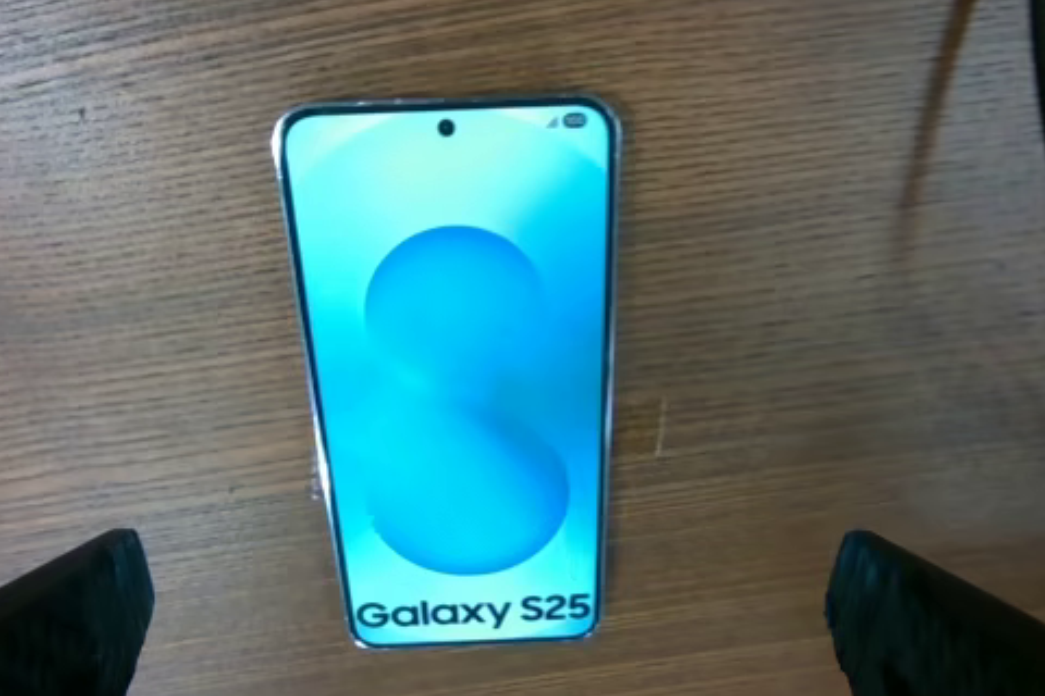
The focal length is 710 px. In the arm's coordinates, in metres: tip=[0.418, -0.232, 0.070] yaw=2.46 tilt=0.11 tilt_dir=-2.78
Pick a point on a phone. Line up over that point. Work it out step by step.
Phone: at (449, 194)
Spot straight below the gripper: (476, 352)
Error right in the picture ~ -0.006 m
Error up in the picture ~ 0.035 m
Picture right, in the arm's axes = (cos(yaw), sin(yaw)) = (cos(2.46), sin(2.46)) = (-0.777, 0.630)
Picture up, in the arm's axes = (-sin(yaw), cos(yaw)) = (-0.630, -0.777)
Move = error right * picture right + error up * picture up = -0.006 * (-0.777, 0.630) + 0.035 * (-0.630, -0.777) = (-0.017, -0.031) m
New position = tip + move = (0.418, -0.232) + (-0.017, -0.031) = (0.401, -0.263) m
Length of the move = sqrt((-0.017)**2 + (-0.031)**2) = 0.035 m
Already lined up (within 0.02 m)? 0.035 >= 0.02, so no
